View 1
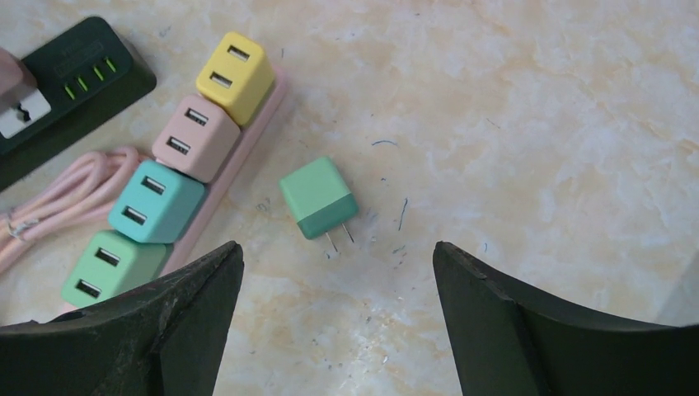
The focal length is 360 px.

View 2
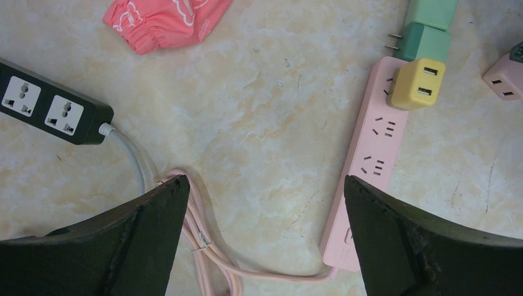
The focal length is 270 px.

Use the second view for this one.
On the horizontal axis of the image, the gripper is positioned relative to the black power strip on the right.
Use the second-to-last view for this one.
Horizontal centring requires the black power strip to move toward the right.
